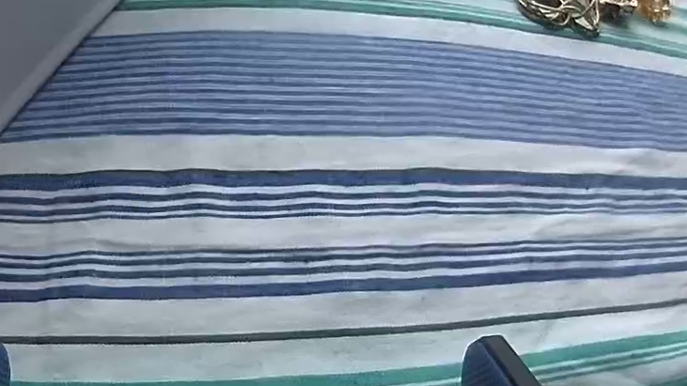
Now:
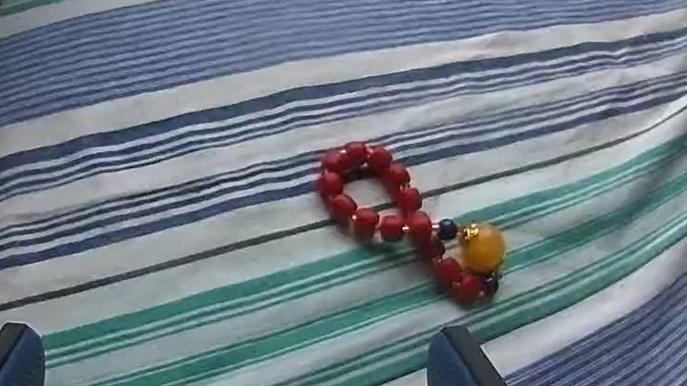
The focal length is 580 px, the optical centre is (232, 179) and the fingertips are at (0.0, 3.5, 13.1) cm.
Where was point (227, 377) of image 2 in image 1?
out of view
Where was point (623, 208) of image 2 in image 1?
out of view
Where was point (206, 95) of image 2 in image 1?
[336, 153]
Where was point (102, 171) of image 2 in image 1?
[207, 214]
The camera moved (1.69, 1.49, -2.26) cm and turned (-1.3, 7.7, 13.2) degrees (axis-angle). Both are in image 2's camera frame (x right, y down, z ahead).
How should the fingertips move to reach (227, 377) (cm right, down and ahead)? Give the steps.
Match in image 1: out of view, so can't triangulate
Estimated depth: about 18.2 cm
Right of the camera: about -0.1 cm
Down from the camera: about 6.5 cm
From the fingertips = (right, down, depth) - fingertips = (-0.1, 6.5, 18.2) - (0.0, 3.5, 13.1) = (-0.1, 3.0, 5.1) cm
Between the fingers? no
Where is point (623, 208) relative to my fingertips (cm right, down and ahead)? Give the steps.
Match in image 1: out of view, so can't triangulate
Estimated depth: about 22.1 cm
Right of the camera: about 17.9 cm
Down from the camera: about 1.3 cm
From the fingertips = (right, down, depth) - fingertips = (17.9, 1.3, 22.1) - (0.0, 3.5, 13.1) = (17.9, -2.2, 9.0) cm
Between the fingers? no
